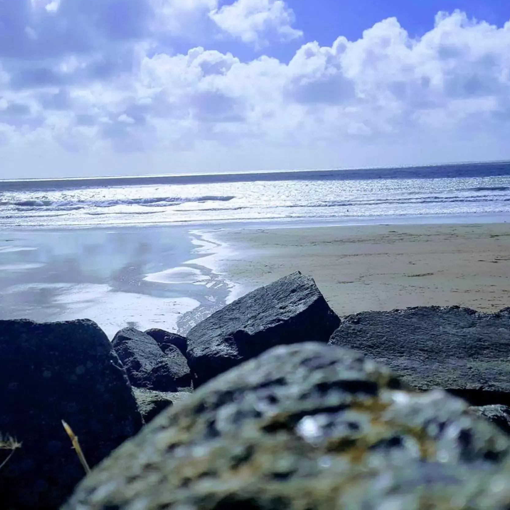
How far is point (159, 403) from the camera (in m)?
3.521
